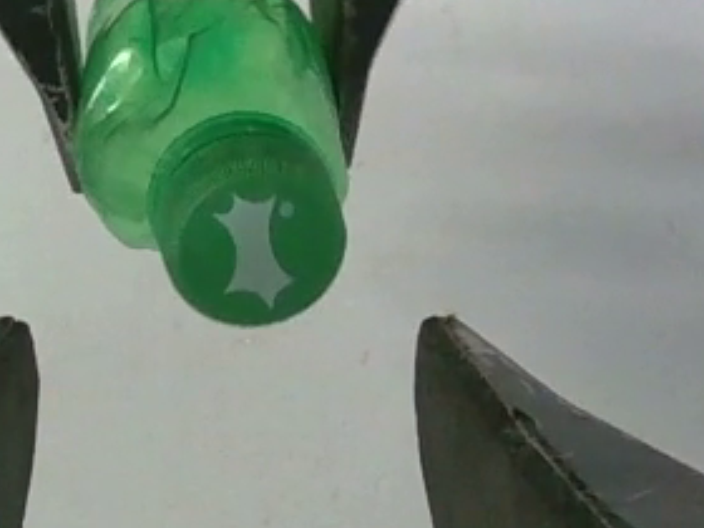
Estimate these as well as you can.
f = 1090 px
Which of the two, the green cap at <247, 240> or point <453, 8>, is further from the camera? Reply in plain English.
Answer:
Point <453, 8> is more distant.
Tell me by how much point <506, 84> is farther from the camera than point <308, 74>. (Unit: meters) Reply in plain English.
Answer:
Something like 0.343m.
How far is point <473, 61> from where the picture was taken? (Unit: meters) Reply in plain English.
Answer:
About 0.557m.
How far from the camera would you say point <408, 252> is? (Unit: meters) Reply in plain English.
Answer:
It's 0.506m away.
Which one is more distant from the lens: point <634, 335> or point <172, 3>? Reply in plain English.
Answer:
Point <634, 335> is more distant.
